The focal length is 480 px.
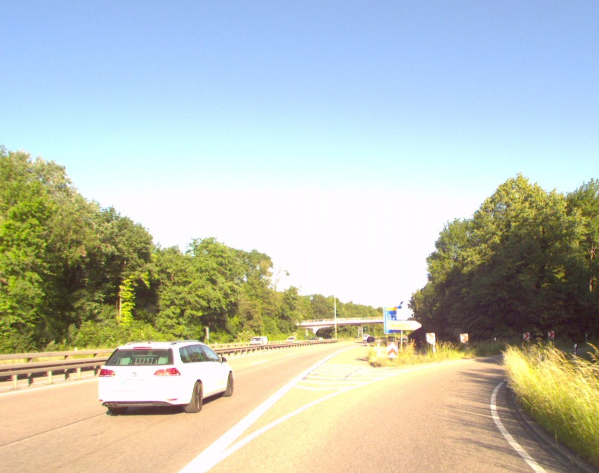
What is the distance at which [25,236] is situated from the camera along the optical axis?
138 ft

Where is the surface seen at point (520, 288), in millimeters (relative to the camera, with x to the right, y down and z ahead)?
(20836, 4645, 42919)

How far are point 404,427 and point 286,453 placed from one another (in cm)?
259

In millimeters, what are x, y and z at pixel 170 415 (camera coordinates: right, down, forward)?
(-2200, 3047, 8192)

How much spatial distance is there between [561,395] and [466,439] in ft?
5.13

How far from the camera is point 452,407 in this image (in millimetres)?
10027

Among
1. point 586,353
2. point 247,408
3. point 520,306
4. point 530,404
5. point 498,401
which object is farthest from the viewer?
point 520,306

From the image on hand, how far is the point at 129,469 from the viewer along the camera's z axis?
546 cm

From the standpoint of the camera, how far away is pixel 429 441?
6620 millimetres

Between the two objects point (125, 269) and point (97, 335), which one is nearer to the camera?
point (97, 335)

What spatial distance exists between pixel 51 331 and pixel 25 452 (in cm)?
4824

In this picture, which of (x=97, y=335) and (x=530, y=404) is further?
(x=97, y=335)

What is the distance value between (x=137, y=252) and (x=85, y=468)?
6537 centimetres

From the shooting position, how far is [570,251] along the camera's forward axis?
44735 millimetres

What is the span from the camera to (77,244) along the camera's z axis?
190 ft

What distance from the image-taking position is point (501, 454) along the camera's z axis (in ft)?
18.7

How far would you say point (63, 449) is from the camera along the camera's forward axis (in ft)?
21.6

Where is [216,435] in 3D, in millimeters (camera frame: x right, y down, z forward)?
(-1276, 3030, 7218)

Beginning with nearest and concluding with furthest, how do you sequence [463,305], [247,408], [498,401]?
[247,408] < [498,401] < [463,305]

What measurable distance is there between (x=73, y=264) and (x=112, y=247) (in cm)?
459

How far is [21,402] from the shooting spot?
1168cm

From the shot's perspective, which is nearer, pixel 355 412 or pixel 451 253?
pixel 355 412

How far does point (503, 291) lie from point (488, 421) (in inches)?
1473
